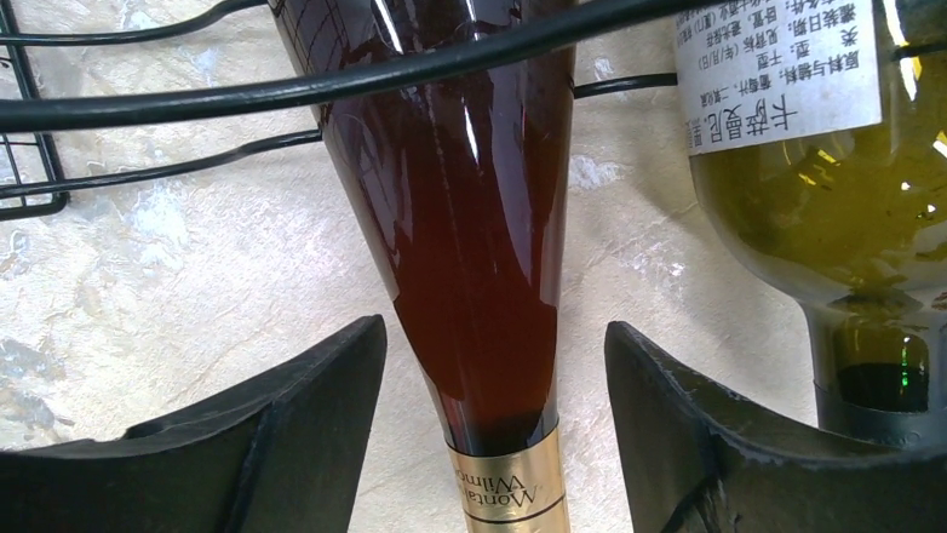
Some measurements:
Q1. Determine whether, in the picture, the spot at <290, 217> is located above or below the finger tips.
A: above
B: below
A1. A

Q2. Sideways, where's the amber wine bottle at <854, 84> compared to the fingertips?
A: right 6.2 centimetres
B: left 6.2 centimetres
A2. A

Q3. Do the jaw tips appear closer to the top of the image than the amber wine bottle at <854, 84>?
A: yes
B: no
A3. B

